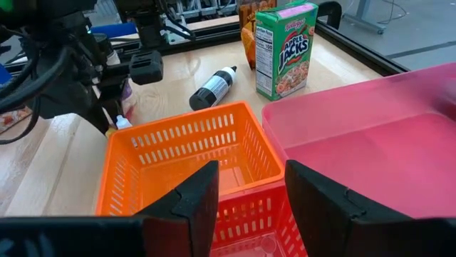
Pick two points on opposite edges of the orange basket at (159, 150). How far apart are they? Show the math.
Real span ≈ 14.8 cm
Edge pixels: (102, 178), (266, 140)
Apparent span = √((266 - 102)² + (178 - 140)²) = 168 px
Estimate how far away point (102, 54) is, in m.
0.278
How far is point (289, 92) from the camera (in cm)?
35.7
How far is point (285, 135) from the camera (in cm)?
26.8
